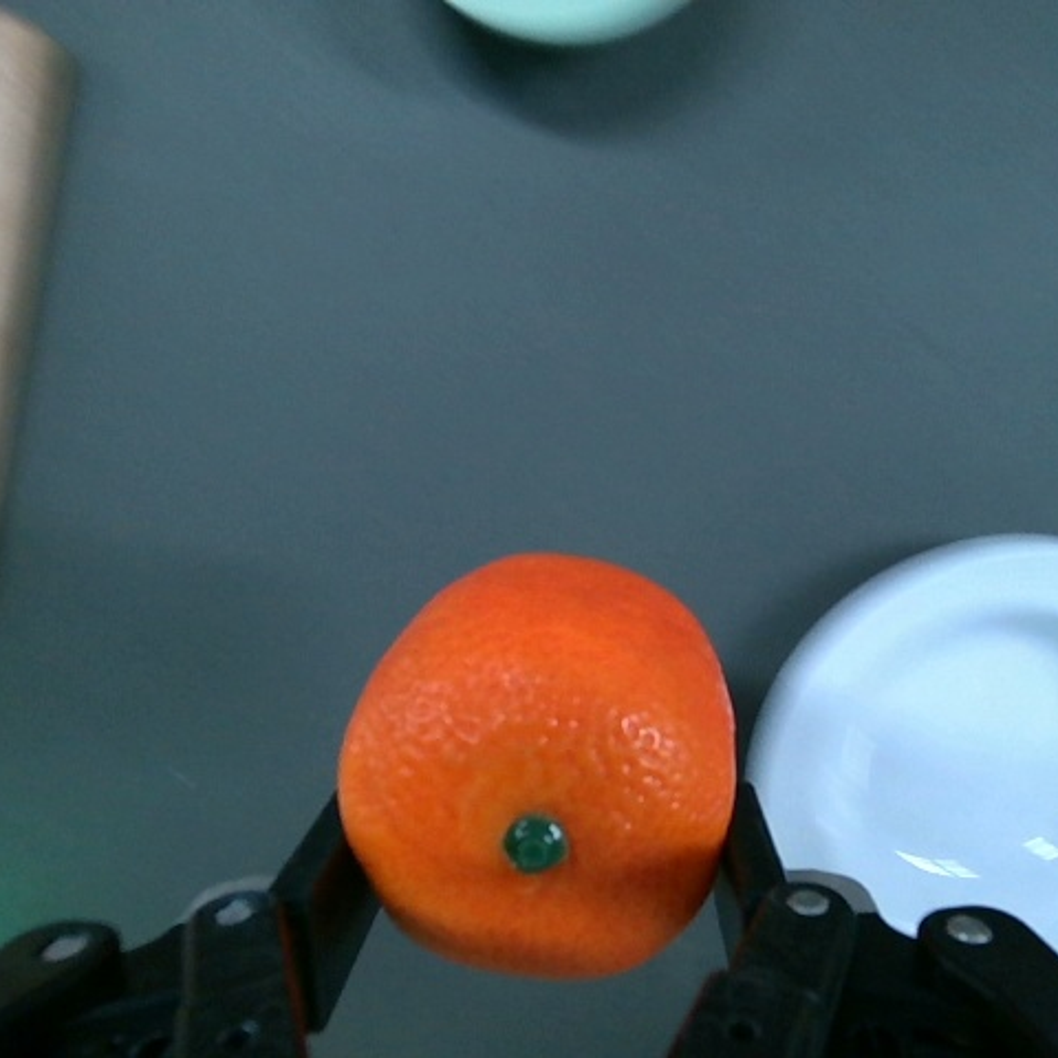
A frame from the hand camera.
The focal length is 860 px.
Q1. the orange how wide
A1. From the image, the width of the orange is estimated at 60 mm.

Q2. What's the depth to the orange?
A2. The estimated depth of the orange from the camera is 116 mm.

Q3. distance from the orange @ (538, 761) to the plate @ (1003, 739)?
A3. The 3D distance between the orange and the plate comes to 342 mm.

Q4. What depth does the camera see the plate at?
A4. From where the picture was taken, the plate is about 391 mm away.

